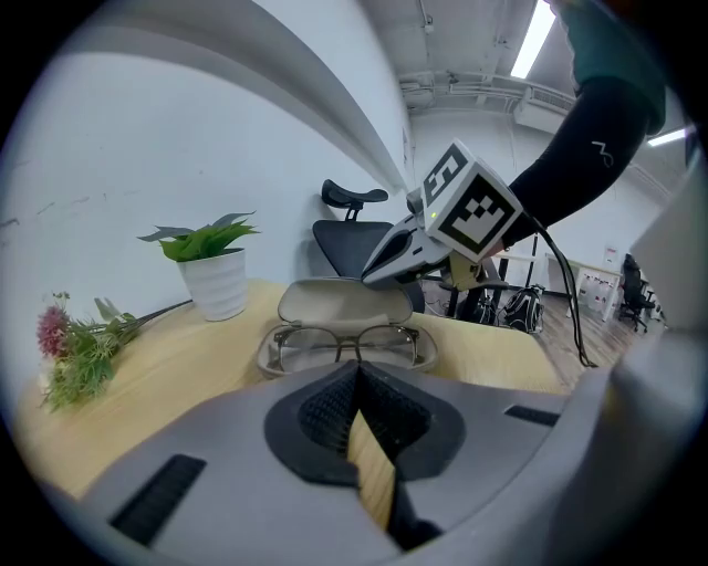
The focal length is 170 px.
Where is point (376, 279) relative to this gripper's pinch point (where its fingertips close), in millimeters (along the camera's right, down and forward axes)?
(20, -54, 92)

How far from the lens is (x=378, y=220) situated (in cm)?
144.0

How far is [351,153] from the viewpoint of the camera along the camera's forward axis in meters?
0.87

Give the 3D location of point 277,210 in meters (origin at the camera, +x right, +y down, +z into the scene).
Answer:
(-0.253, -0.229, 0.498)

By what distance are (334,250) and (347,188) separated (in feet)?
1.74

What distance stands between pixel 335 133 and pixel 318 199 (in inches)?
16.41

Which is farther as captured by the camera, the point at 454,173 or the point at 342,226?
the point at 342,226

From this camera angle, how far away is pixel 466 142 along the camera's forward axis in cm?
190.1

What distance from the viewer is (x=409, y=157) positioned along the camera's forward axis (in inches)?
82.99

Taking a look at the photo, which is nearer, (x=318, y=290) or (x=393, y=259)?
(x=393, y=259)

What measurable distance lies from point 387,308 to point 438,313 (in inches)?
69.07

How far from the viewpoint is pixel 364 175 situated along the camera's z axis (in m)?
1.09

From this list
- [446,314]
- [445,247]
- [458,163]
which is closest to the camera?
[458,163]

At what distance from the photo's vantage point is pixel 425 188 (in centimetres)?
14.4

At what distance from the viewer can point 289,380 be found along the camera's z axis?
0.241ft

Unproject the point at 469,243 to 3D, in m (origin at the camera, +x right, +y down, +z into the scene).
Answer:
(0.095, -0.030, 0.119)

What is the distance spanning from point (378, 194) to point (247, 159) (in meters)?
0.59

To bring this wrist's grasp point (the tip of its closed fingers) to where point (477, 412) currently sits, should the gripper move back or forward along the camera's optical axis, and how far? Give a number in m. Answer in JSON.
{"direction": "back", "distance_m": 0.067}

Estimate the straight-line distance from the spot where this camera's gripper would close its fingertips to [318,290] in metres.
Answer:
0.13

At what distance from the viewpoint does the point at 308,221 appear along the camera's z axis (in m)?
0.65

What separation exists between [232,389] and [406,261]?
0.21 meters

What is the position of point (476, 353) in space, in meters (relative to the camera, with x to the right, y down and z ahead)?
(0.145, 0.087, 0.161)

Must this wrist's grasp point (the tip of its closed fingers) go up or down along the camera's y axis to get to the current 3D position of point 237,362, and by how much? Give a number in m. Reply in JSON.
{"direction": "down", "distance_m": 0.034}

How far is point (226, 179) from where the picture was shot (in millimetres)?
322

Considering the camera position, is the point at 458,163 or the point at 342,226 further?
the point at 342,226

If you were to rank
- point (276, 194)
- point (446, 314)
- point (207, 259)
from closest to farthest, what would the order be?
point (207, 259)
point (276, 194)
point (446, 314)

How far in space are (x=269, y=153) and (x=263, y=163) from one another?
1.73 inches
